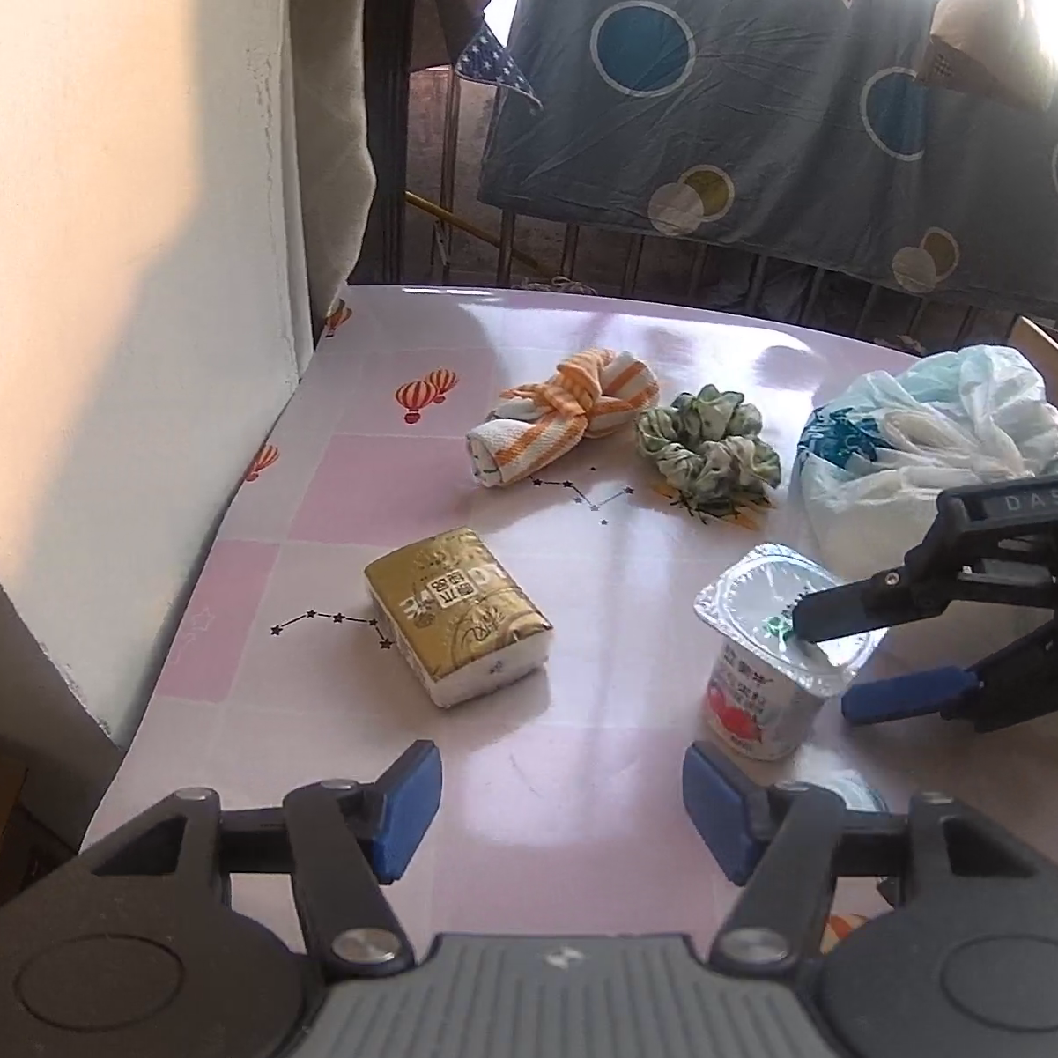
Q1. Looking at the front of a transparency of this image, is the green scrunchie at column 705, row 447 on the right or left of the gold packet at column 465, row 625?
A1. Right

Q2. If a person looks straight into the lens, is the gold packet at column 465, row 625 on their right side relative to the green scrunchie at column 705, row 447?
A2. Yes

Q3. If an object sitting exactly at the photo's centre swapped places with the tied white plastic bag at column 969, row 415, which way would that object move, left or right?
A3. Right

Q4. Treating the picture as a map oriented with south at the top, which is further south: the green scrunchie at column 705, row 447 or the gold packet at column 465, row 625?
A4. The green scrunchie

